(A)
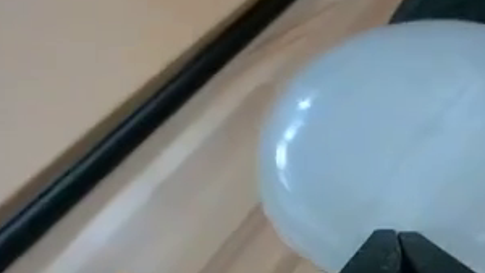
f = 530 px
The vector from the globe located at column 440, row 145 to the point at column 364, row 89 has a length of 3.0 cm.
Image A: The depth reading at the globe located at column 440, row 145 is 12.5 cm.
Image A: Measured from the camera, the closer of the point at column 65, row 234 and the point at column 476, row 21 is the point at column 476, row 21.
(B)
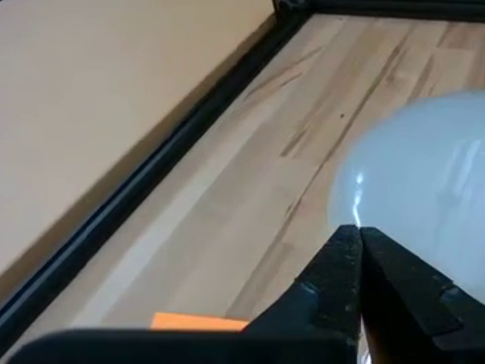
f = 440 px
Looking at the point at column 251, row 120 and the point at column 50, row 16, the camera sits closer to the point at column 251, row 120.
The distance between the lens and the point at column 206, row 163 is 41.7 cm.
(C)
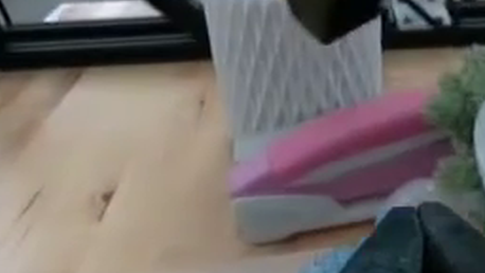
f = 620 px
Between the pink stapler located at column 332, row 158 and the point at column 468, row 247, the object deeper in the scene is the pink stapler located at column 332, row 158.
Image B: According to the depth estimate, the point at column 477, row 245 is 11.4 cm from the camera.
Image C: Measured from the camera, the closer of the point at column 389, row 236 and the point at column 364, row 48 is the point at column 389, row 236.
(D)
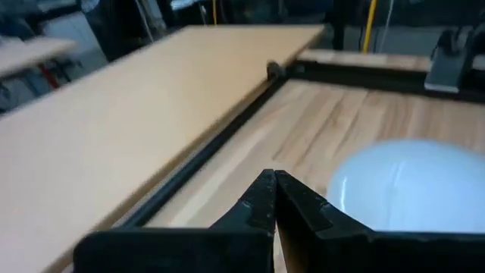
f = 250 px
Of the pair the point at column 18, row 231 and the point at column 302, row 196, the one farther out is the point at column 18, row 231.
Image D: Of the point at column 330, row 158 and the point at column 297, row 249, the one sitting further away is the point at column 330, row 158.
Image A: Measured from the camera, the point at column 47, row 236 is 40.4 cm away.
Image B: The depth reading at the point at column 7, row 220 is 44.7 cm.
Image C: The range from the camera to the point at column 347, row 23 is 18.6 cm.
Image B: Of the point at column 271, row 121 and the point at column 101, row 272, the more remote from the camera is the point at column 271, row 121.
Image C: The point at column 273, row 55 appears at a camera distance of 38.3 cm.
